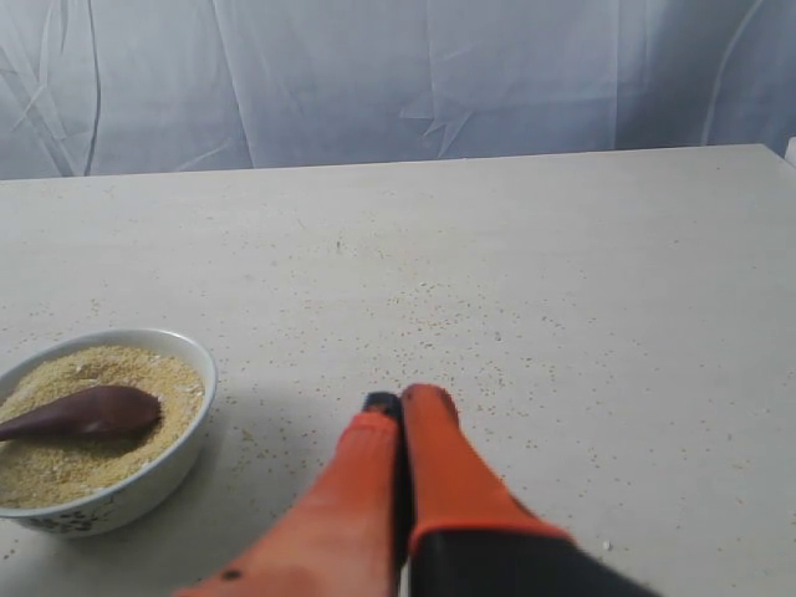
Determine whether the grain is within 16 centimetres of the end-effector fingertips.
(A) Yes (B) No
B
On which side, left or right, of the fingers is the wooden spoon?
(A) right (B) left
B
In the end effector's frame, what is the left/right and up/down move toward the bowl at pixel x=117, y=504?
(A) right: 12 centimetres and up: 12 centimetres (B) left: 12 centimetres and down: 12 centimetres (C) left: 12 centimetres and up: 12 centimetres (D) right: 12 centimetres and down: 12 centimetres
B
